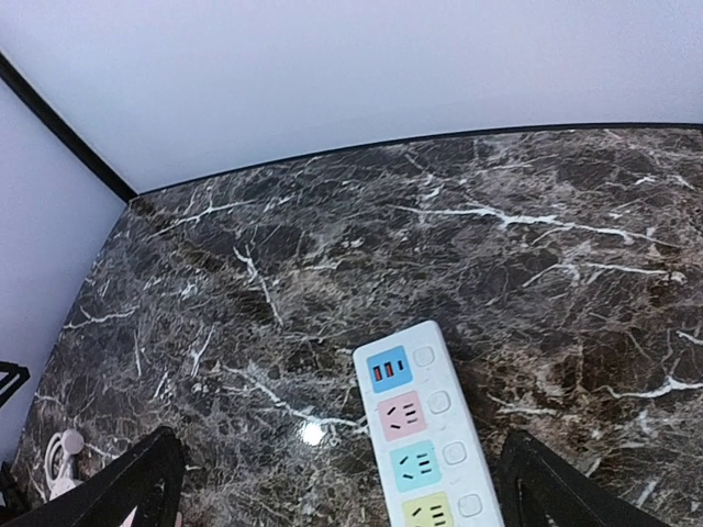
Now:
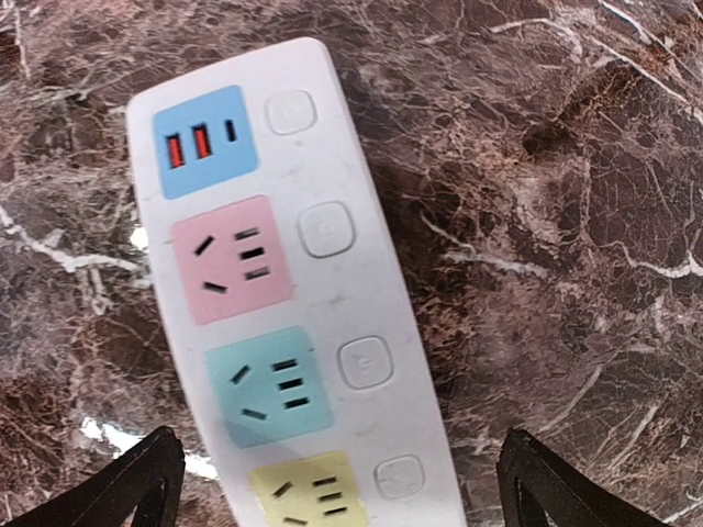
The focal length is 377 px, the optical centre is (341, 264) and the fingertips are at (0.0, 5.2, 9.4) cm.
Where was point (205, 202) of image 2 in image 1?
[391, 394]
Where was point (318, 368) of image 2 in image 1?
[435, 456]
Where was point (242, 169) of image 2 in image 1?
[406, 381]
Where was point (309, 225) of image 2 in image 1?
[432, 401]
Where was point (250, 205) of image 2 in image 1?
[410, 394]
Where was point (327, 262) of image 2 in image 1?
[440, 414]
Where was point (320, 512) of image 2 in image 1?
[433, 523]
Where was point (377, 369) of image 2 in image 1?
[459, 455]
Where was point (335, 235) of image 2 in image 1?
[442, 404]
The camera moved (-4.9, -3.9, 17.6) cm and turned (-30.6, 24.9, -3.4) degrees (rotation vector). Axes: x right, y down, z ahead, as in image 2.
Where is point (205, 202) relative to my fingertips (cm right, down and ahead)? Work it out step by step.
Match in image 1: (391, 394)
Lens distortion: too large to triangulate
Depth ≈ 11.4 cm
Right of the camera ≈ -4.3 cm
Down from the camera ≈ -2.0 cm
Offset = (right, down, depth) − fingertips = (-4.3, -2.0, 11.4) − (0.0, 5.2, 9.4) = (-4.3, -7.2, 2.0) cm
Between the fingers? no
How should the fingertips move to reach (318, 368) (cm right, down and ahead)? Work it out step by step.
Match in image 1: (435, 456)
Lens distortion: too large to triangulate
Depth ≈ 11.1 cm
Right of the camera = (x − centre x) × depth / focal length = (318 − 341) × 11.1 / 377 = -0.7 cm
Down from the camera = (y − centre y) × depth / focal length = (368 − 264) × 11.1 / 377 = 3.1 cm
Offset = (right, down, depth) − fingertips = (-0.7, 3.1, 11.1) − (0.0, 5.2, 9.4) = (-0.7, -2.1, 1.7) cm
Between the fingers? no
